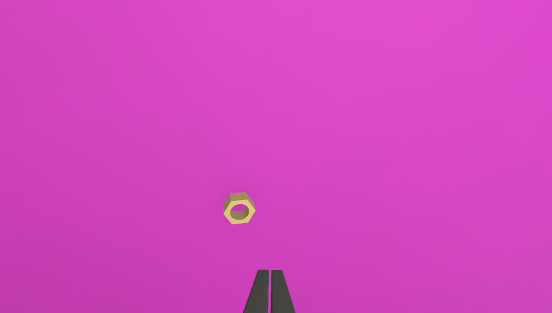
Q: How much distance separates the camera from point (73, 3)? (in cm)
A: 11.8 cm
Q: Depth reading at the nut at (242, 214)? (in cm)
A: 16.6 cm
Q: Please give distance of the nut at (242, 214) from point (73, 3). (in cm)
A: 10.6 cm
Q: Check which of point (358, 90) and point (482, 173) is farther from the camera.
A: point (482, 173)
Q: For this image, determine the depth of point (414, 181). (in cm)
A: 18.3 cm
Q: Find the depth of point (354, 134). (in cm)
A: 16.3 cm
